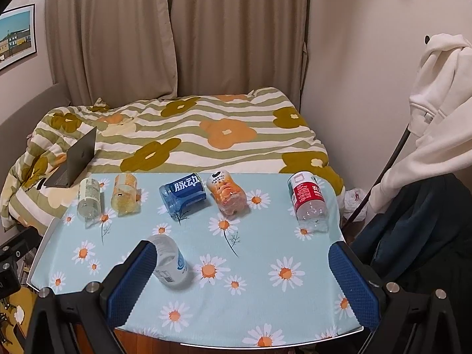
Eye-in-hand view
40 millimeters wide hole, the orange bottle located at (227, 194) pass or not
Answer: no
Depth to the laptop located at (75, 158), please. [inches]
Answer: 28.2 inches
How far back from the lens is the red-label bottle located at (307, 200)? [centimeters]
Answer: 38.0 centimeters
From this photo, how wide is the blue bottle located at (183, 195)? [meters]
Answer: 0.057 meters
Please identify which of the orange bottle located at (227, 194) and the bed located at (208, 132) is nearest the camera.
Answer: the orange bottle
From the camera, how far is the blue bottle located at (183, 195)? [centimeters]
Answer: 39.2 centimeters
